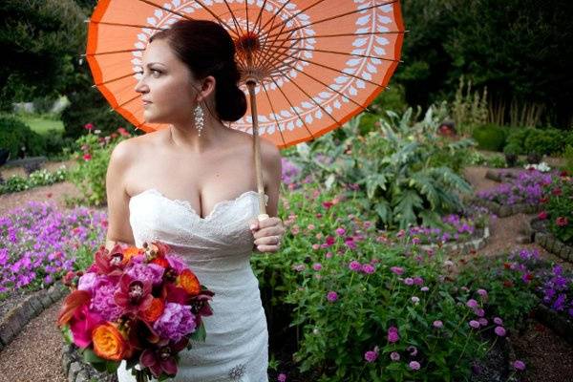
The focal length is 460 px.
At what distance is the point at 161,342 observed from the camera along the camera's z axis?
1110mm

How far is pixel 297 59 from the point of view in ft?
6.27

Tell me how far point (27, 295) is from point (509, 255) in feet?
14.1

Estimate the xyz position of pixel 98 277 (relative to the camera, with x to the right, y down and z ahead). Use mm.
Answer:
(-469, 216, 1147)

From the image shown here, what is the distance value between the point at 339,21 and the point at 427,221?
4.08 meters

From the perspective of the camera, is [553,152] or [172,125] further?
[553,152]

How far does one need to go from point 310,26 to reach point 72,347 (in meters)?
2.60

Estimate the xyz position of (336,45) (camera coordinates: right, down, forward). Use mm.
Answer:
(204, -593, 1872)

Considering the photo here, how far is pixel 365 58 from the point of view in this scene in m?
1.92

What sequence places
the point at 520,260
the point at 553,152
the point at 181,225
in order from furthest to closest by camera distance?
the point at 553,152 > the point at 520,260 > the point at 181,225

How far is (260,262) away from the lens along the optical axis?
3.06 meters

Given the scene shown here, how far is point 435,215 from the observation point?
18.2 ft

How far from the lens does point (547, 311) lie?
3.62 m

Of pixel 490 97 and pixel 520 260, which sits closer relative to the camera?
pixel 520 260

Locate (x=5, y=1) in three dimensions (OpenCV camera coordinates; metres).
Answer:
(-5.51, -3.71, 9.00)

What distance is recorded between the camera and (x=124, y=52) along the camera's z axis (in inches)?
72.4

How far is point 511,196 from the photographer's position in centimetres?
682

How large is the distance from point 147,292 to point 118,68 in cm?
111

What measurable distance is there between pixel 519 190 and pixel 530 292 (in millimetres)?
3953

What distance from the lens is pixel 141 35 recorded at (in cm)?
180

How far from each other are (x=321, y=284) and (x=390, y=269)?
50 cm

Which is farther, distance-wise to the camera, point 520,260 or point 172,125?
point 520,260

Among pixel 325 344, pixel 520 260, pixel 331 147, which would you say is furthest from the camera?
pixel 331 147
